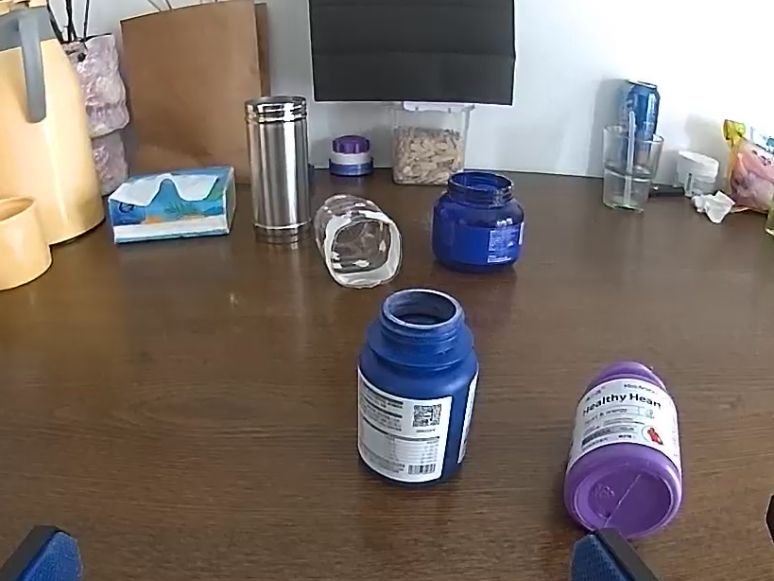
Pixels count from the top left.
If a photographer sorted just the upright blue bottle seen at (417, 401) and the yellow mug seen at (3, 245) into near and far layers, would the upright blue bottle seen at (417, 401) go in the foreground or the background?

the foreground

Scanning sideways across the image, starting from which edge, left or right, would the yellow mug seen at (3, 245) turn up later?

right

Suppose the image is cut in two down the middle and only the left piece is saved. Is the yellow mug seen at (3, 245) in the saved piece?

yes

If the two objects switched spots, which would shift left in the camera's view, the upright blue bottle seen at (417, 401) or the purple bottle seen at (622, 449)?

the purple bottle

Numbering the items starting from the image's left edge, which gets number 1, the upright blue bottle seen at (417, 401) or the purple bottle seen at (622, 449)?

the upright blue bottle

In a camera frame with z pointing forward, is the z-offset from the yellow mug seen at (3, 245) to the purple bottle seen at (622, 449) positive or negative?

negative

